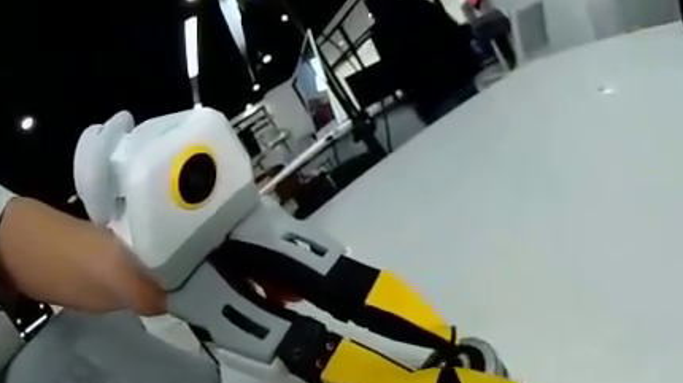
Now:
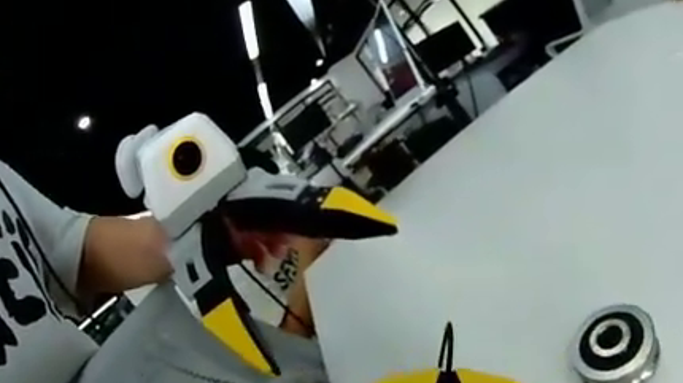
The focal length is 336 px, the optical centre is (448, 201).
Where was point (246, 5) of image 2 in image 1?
[192, 21]
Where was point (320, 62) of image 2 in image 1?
[256, 87]
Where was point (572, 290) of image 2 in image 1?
hidden
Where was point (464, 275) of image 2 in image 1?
hidden
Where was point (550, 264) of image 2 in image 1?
[424, 298]
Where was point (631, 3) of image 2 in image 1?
[565, 42]
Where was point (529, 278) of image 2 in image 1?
hidden
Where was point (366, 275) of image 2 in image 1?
hidden
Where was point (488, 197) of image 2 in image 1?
[383, 232]
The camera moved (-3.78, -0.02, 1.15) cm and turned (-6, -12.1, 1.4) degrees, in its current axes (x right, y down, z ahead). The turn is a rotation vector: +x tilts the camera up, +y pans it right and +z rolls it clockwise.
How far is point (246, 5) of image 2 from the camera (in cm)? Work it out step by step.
Same point in image 1: (192, 21)
Lens distortion: too large to triangulate
Depth by eye ≈ 204.0 cm
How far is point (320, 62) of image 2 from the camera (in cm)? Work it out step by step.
Same point in image 1: (256, 87)
Lens distortion: too large to triangulate
Depth by eye ≈ 453.1 cm
